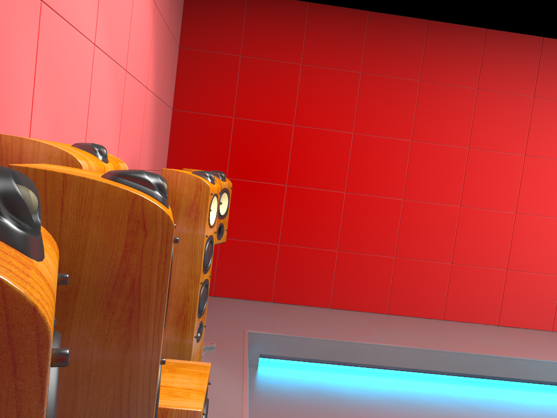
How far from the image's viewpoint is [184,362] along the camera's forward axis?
175 centimetres

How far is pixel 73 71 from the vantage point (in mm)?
1741

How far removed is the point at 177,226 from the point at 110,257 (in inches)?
58.0

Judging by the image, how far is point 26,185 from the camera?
0.29m

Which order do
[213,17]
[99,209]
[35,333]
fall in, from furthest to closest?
[213,17]
[99,209]
[35,333]

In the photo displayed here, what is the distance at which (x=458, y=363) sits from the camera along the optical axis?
3393 mm

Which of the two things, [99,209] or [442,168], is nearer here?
[99,209]

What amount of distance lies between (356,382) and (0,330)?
3314 millimetres

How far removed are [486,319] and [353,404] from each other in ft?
6.17

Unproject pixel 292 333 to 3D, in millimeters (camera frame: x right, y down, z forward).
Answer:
(100, 863, 3350)

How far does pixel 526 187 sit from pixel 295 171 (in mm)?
2004

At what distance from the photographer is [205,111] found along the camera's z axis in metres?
3.94

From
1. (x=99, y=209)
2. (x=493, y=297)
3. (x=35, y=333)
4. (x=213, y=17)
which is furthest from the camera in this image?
(x=493, y=297)

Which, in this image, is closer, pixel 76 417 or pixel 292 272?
pixel 76 417

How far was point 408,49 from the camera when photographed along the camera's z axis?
400cm

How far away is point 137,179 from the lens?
77cm

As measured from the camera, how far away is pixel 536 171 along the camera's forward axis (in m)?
4.15

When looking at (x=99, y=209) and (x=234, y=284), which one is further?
(x=234, y=284)

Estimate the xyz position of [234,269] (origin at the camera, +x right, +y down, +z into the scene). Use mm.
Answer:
(-368, 509, 4050)

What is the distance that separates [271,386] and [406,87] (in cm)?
260

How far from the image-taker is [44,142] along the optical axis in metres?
1.29

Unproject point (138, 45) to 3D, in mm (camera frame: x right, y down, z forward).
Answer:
(-756, -886, 2615)

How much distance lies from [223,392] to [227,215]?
3.25 ft
